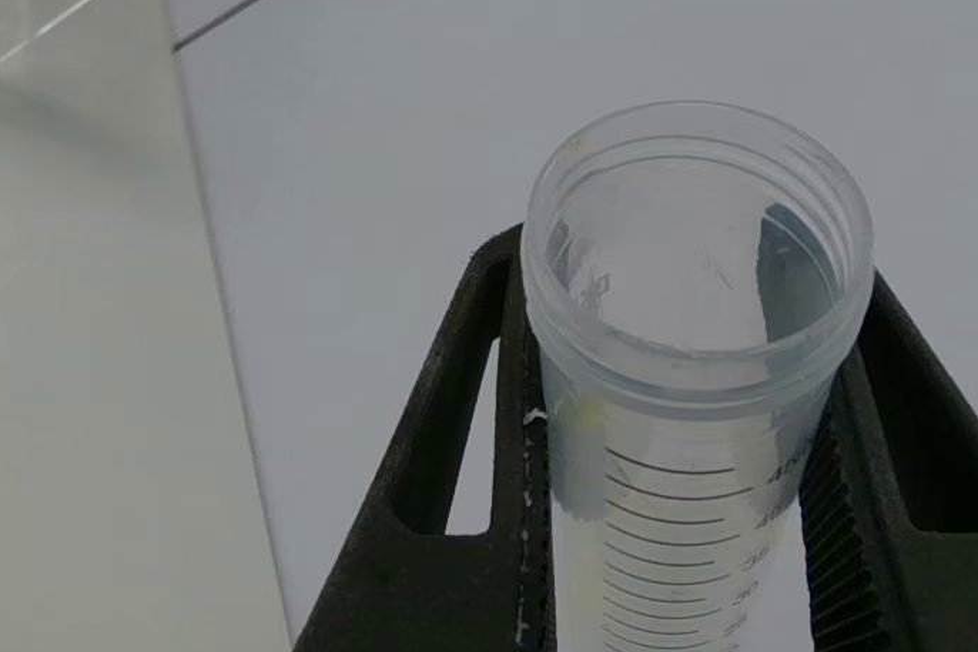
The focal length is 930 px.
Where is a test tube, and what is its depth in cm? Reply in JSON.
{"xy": [685, 490], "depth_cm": 13.6}
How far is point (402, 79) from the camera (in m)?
0.38
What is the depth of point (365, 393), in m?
0.39
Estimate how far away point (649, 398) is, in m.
0.12
